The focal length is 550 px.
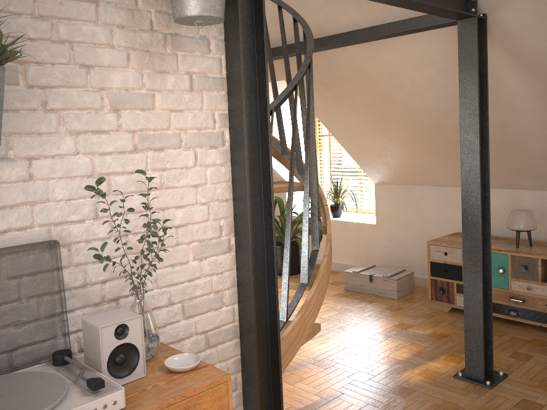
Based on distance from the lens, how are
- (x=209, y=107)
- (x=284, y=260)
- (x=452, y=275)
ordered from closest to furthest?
1. (x=209, y=107)
2. (x=284, y=260)
3. (x=452, y=275)

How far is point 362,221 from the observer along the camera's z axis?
6.43 meters

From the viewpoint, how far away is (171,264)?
203cm

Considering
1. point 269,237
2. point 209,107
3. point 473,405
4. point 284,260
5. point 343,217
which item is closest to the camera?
point 209,107

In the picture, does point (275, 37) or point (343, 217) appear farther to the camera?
point (343, 217)

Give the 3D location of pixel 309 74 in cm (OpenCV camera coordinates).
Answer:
(20, -70, 290)

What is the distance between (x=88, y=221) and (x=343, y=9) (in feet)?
9.23

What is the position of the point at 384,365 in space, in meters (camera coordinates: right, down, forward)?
(0.79, 1.14, 3.96)

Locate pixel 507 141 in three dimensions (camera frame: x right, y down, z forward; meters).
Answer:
(1.92, -0.52, 4.41)

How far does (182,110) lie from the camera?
2.02m

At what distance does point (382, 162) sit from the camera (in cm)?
565

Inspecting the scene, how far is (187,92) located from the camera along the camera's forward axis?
2.03 meters

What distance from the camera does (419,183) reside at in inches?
223

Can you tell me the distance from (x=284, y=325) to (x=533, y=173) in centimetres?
302

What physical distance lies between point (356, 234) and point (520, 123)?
2.66 m

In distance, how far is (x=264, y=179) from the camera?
2.24 metres

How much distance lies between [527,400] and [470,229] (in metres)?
1.08

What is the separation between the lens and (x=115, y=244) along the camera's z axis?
1.88m

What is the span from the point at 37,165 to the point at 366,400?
2574 millimetres

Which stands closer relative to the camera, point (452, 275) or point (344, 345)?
point (344, 345)

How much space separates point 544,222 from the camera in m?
4.82

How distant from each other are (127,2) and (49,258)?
0.89m

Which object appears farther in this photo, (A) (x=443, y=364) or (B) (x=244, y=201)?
(A) (x=443, y=364)
